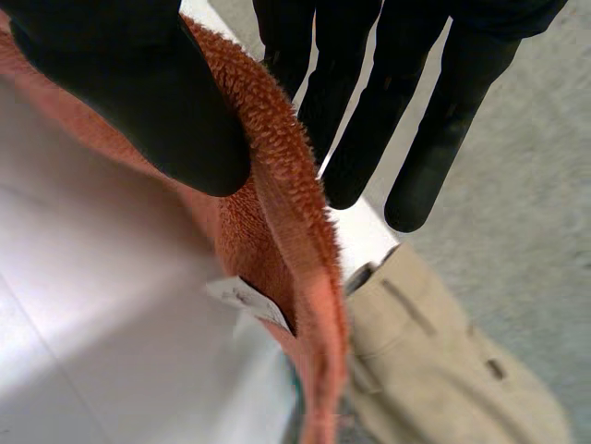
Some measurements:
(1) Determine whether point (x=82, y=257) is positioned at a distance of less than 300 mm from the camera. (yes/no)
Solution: Yes.
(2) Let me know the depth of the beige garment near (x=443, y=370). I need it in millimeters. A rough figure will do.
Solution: 232 mm.
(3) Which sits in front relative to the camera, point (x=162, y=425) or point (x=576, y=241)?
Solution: Point (x=162, y=425).
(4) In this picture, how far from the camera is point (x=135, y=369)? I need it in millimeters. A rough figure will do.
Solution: 231 mm.
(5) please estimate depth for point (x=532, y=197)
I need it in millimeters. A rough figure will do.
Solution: 533 mm.
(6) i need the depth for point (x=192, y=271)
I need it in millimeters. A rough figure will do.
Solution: 287 mm.
